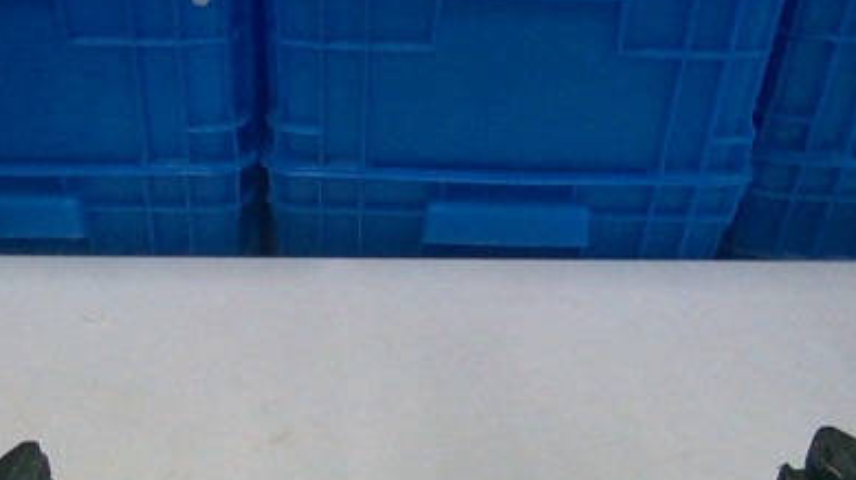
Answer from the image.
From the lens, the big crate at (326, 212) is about 58.0 centimeters away.
